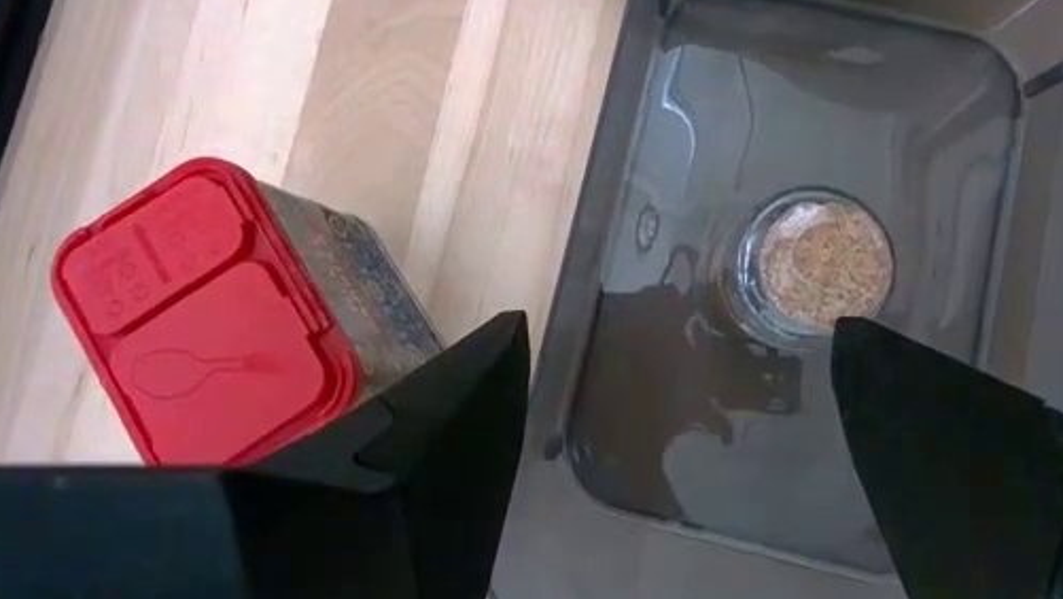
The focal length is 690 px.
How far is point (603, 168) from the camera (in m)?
0.228
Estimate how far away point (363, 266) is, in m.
0.196
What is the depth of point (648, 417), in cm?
21.7
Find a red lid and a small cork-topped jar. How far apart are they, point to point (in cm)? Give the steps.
Red lid: pixel (217, 343), depth ≈ 14.2 cm
Small cork-topped jar: pixel (805, 275), depth ≈ 15.8 cm
Offset in the image plane ≈ 12.7 cm
Depth offset = 15.8 − 14.2 = 1.6 cm
Straight-line distance = √(offset in the image plane² + depth offset²) = √(12.7² + 1.6²) = 12.8 cm
